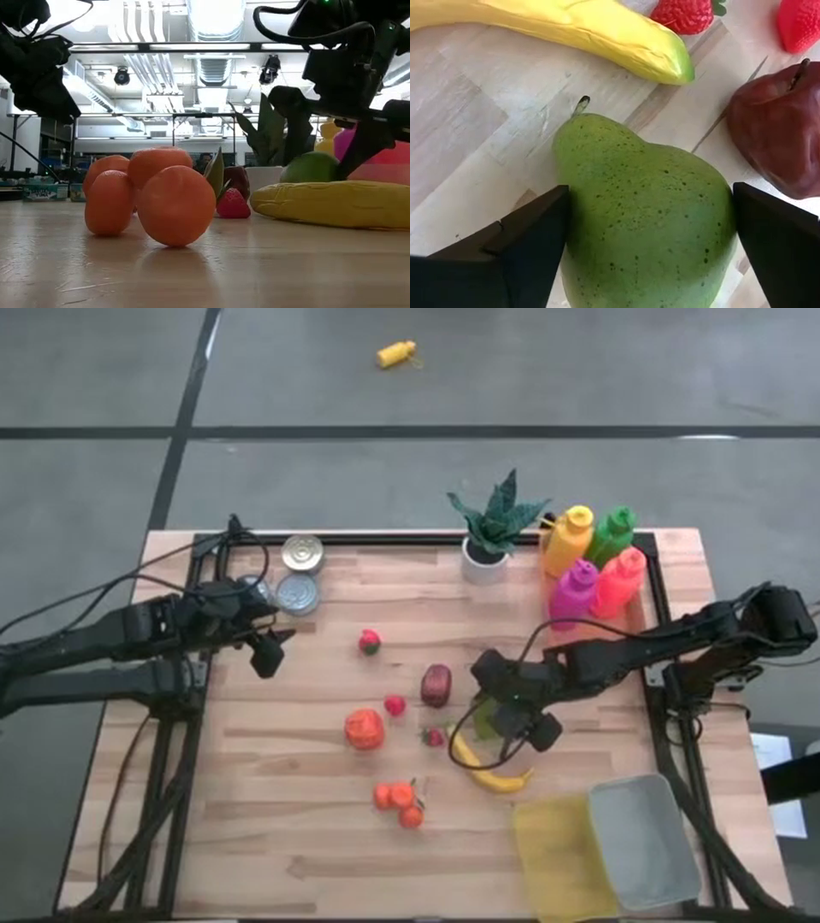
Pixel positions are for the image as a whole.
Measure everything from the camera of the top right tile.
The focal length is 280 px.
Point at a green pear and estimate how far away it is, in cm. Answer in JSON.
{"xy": [645, 224], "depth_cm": 8.7}
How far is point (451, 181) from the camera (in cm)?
12.7
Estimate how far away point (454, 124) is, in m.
0.13
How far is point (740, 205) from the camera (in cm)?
9.8
